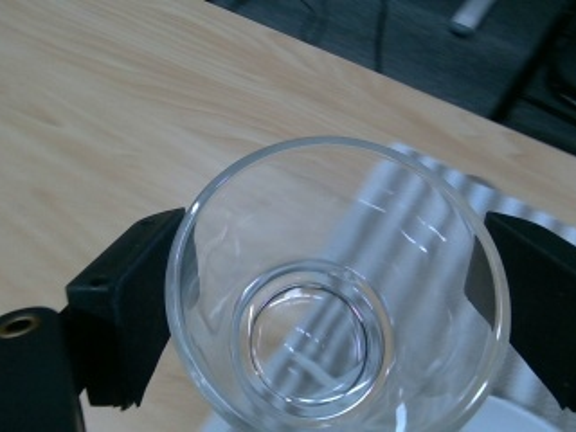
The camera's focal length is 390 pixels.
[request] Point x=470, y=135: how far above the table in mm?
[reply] 0 millimetres.
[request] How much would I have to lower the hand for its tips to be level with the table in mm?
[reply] 148 millimetres.
